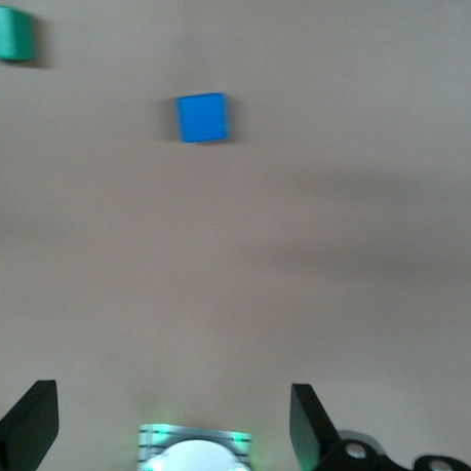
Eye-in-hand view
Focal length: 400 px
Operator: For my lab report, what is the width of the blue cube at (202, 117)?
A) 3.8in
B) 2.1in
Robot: B) 2.1in
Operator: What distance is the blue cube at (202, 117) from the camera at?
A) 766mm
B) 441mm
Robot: B) 441mm
